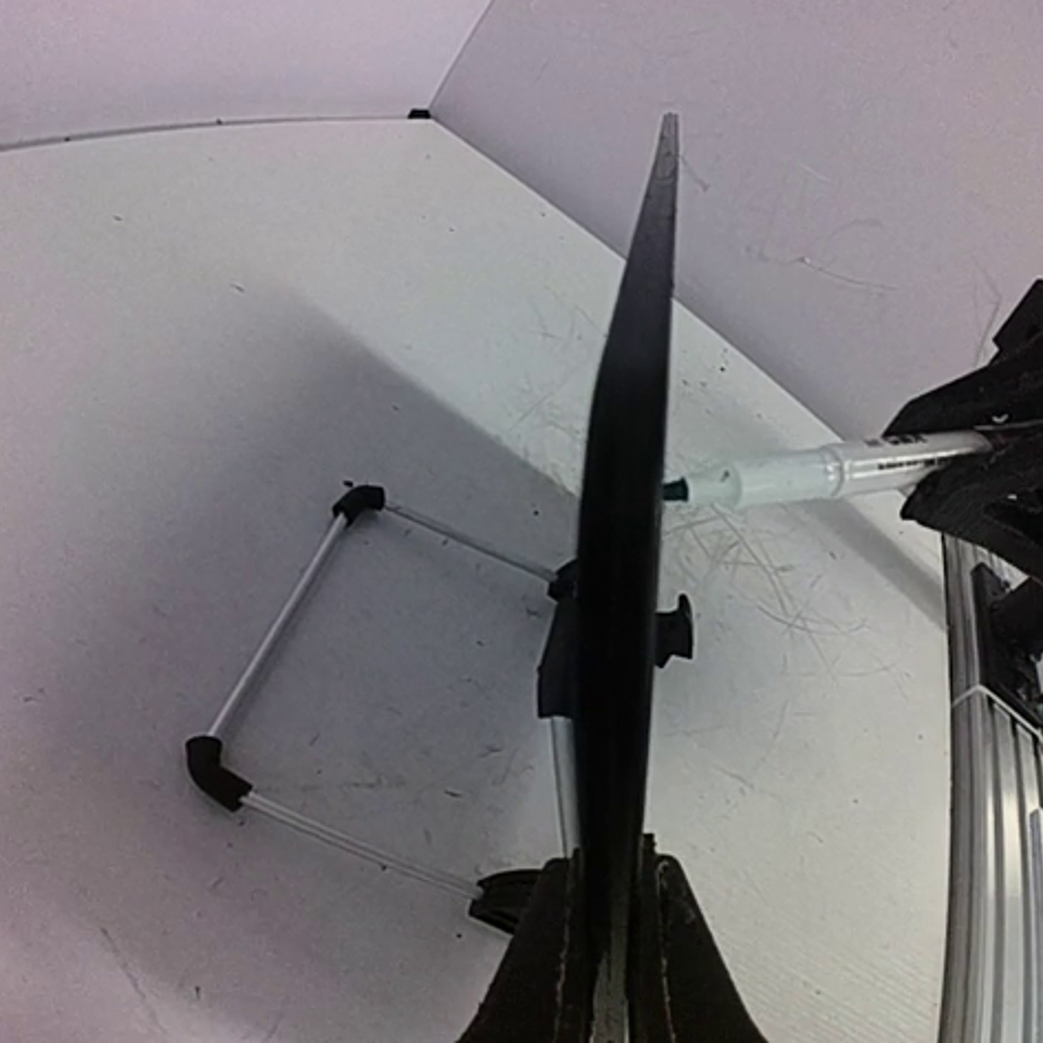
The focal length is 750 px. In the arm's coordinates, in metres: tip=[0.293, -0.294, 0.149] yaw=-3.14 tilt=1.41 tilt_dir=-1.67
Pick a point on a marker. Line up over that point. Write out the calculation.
Marker: at (889, 464)
Going straight down, the gripper lands at: (350, 1036)
Offset right in the picture ≈ 0.031 m
Offset up in the picture ≈ 0.068 m
Picture right, in the arm's axes = (cos(yaw), sin(yaw)) = (cos(-3.14), sin(-3.14)) = (-1.000, -0.002)
Picture up, in the arm's axes = (-sin(yaw), cos(yaw)) = (0.002, -1.000)
Move = offset right × picture right + offset up × picture up = 0.031 × (-1.000, -0.002) + 0.068 × (0.002, -1.000) = (-0.031, -0.068) m
New position = tip + move = (0.293, -0.294) + (-0.031, -0.068) = (0.262, -0.362) m
Distance to move = √((-0.031)² + (-0.068)²) = 0.075 m
Lined up to begin with (within 0.02 m)? 0.075 ≥ 0.02, so no
